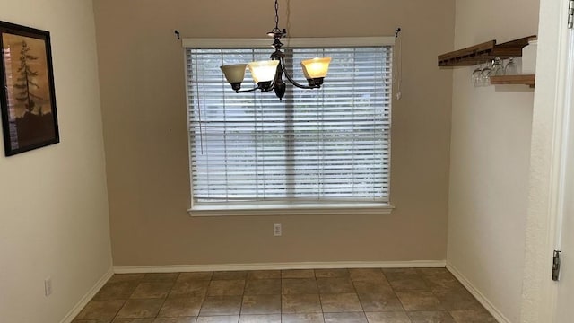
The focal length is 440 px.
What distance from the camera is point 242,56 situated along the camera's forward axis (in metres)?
3.87

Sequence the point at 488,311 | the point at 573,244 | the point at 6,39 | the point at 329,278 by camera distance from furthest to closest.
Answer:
the point at 329,278
the point at 488,311
the point at 6,39
the point at 573,244

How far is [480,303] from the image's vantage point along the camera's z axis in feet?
11.3

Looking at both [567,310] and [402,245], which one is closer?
[567,310]

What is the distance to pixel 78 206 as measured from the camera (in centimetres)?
344

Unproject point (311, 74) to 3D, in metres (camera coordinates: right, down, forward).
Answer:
(0.13, -0.46, 2.37)

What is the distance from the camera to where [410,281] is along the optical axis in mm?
3855

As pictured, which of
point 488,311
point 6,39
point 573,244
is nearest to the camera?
point 573,244

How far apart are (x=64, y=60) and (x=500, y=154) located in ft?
10.5

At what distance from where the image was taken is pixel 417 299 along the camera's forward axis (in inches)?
139

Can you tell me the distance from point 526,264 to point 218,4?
10.3 ft

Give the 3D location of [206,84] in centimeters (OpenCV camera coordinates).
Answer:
(-71, -67, 389)

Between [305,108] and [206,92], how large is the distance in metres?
0.88

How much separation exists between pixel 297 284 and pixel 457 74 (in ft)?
7.46

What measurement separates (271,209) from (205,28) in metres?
1.69

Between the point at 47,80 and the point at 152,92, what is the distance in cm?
101

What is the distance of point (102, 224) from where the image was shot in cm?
390

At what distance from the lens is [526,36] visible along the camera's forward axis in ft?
9.00

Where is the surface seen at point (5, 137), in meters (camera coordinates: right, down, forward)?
(-1.58, -0.13, 2.50)

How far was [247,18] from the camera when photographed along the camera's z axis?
3809 mm

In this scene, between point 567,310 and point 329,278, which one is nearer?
point 567,310

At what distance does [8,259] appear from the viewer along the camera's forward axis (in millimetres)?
2529

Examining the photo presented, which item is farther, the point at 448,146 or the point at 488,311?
the point at 448,146
